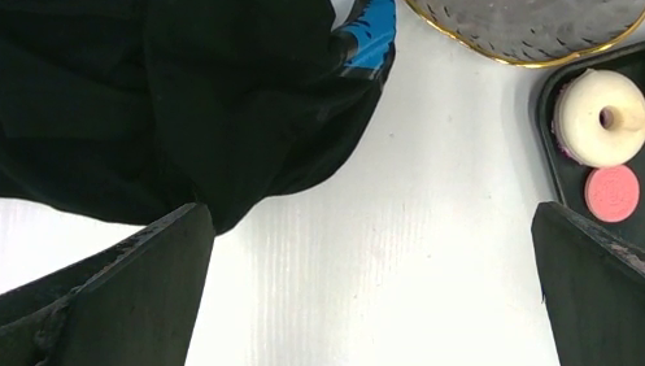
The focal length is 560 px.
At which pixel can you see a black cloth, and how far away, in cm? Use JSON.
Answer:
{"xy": [92, 25], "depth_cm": 30.4}

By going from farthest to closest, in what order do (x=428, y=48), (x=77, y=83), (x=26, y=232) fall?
(x=428, y=48)
(x=26, y=232)
(x=77, y=83)

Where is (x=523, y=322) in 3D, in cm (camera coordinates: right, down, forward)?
(14.5, 10.0, 39.8)

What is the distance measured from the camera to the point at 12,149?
1.052ft

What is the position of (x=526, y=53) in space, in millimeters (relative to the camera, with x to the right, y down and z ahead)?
(140, -89, 368)

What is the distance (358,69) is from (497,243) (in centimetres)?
17.0

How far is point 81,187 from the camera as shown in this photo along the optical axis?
0.32 meters

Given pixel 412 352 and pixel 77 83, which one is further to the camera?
pixel 412 352

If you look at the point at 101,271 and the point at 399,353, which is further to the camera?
the point at 399,353

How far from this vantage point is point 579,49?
370 mm

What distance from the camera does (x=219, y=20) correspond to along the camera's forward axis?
28.4cm

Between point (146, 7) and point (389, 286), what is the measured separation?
0.23 meters

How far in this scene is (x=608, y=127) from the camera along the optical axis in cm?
37.8

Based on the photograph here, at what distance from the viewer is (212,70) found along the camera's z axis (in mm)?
293

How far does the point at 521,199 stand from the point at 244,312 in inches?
8.10

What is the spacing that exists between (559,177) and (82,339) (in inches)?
14.18

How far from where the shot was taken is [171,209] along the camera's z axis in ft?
1.05

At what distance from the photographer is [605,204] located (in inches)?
15.59
